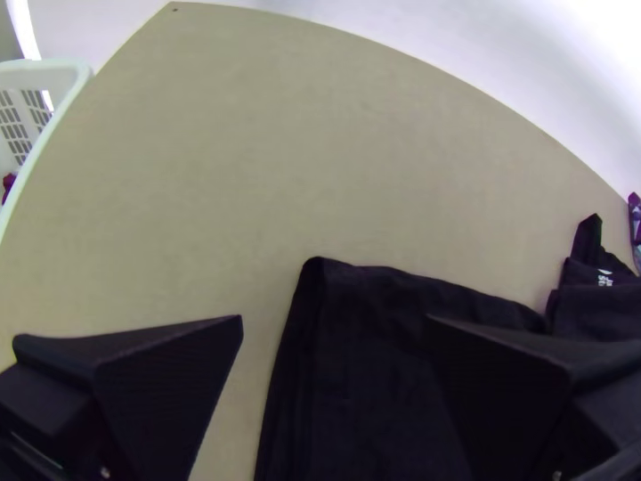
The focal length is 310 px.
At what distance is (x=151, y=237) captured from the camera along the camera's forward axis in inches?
7.32

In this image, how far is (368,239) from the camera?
0.22 m

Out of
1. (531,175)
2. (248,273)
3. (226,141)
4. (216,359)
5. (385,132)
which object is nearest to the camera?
(216,359)

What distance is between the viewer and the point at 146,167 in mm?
201

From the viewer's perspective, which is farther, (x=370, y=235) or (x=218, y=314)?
(x=370, y=235)

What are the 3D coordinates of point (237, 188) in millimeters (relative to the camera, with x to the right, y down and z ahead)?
(-60, -37, 213)

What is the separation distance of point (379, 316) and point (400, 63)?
300 millimetres

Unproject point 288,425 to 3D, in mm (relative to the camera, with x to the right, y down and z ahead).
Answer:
(-20, 109, 158)

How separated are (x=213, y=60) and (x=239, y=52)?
0.093 ft

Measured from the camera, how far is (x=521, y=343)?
0.190 feet

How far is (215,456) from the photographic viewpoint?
0.15m

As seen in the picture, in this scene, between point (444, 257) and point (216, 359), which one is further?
point (444, 257)

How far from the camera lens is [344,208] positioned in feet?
0.75

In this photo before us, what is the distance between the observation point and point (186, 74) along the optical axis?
24.0 centimetres

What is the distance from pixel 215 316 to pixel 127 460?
0.14 m

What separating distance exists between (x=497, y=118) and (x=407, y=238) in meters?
0.26

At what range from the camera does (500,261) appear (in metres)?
0.25

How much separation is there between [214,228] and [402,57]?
1.018ft

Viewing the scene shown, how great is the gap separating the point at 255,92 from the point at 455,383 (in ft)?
0.87

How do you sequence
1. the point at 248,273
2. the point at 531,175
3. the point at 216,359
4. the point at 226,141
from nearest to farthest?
the point at 216,359 < the point at 248,273 < the point at 226,141 < the point at 531,175

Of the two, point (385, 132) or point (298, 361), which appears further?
point (385, 132)

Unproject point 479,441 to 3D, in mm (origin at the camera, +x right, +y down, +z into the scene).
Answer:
(44, 56, 63)

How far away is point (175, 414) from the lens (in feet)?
0.21
